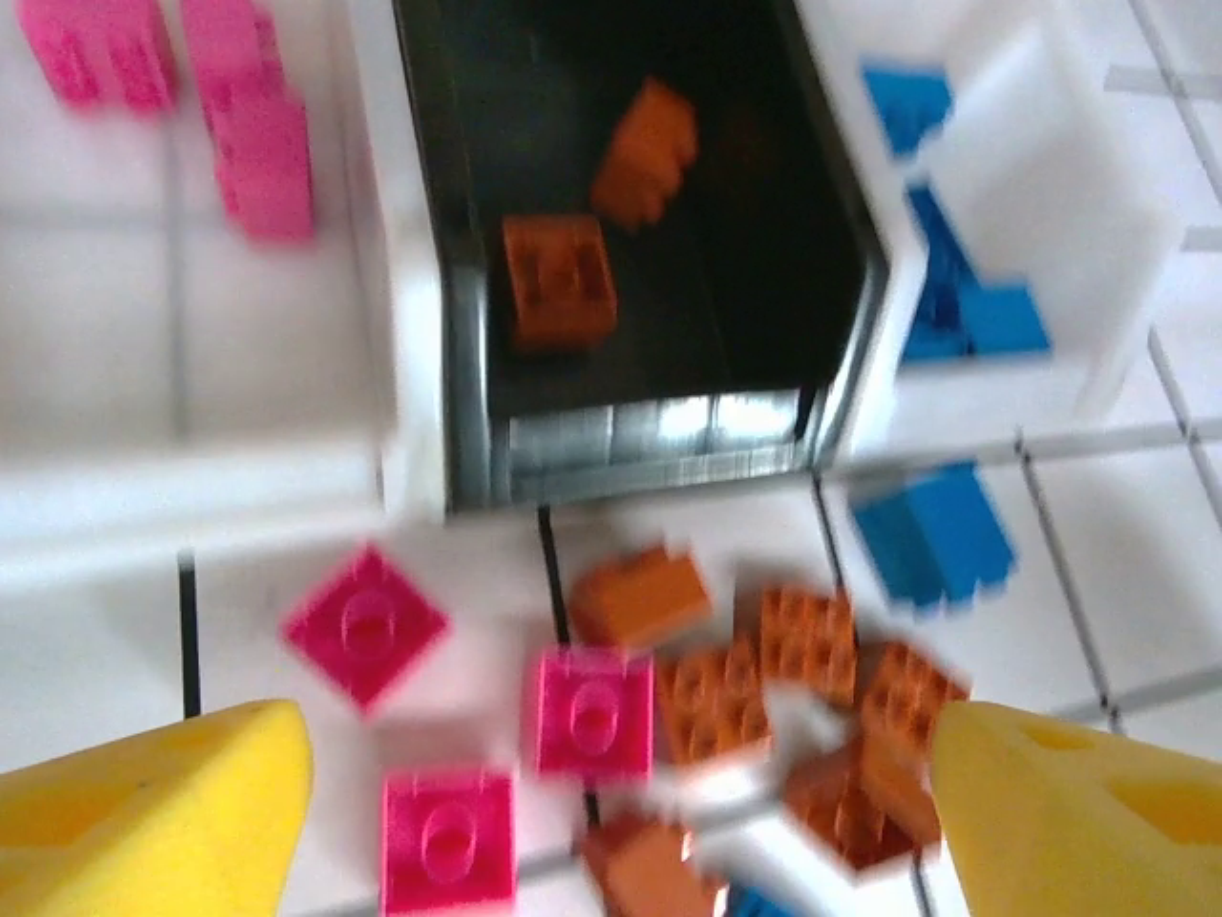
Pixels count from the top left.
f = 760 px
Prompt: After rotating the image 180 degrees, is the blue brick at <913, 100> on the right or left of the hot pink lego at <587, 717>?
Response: left

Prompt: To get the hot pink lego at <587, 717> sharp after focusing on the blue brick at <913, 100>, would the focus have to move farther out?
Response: no

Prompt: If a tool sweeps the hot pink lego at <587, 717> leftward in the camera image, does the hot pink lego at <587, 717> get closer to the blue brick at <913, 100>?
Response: no

